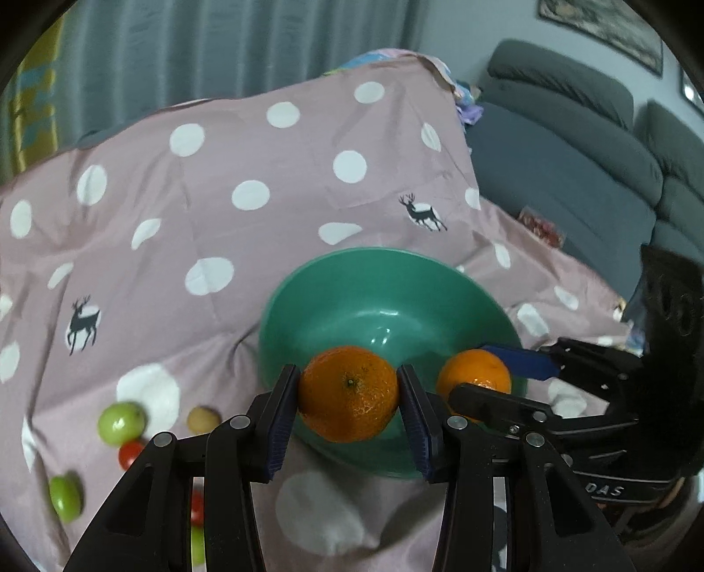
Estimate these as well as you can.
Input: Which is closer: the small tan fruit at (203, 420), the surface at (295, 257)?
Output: the small tan fruit at (203, 420)
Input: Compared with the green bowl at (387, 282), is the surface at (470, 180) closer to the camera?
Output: no
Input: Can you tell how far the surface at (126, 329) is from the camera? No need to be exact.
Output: 0.23m
